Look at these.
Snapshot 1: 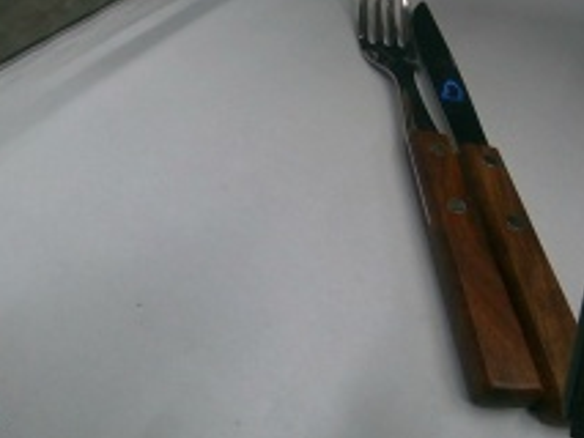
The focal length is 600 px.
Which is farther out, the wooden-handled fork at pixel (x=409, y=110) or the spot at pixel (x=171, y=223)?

the wooden-handled fork at pixel (x=409, y=110)

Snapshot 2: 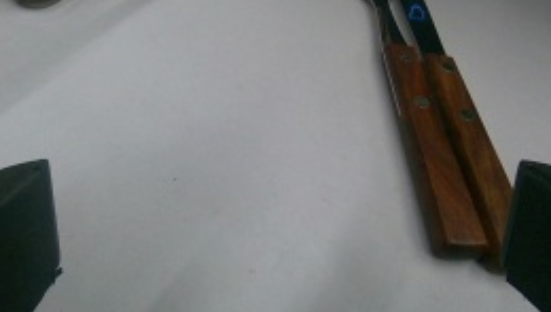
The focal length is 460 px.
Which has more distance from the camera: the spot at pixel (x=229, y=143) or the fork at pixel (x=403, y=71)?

the fork at pixel (x=403, y=71)

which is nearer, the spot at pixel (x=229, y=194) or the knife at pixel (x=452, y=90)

the spot at pixel (x=229, y=194)

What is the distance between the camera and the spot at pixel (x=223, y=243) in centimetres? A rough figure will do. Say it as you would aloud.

fourteen centimetres

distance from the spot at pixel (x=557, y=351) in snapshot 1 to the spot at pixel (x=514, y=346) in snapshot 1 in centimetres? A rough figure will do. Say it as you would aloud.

one centimetre

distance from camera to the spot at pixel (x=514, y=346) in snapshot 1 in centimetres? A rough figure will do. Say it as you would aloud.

fifteen centimetres

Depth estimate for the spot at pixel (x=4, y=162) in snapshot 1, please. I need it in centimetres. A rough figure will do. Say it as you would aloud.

seventeen centimetres

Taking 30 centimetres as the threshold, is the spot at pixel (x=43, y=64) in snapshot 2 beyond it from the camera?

no

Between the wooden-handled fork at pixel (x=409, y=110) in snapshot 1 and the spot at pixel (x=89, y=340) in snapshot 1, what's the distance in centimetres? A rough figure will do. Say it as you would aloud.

fourteen centimetres

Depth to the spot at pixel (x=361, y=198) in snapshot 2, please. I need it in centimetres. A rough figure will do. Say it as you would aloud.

sixteen centimetres

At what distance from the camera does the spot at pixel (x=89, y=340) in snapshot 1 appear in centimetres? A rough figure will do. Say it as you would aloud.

fourteen centimetres

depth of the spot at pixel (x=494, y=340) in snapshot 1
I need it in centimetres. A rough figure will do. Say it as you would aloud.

fifteen centimetres

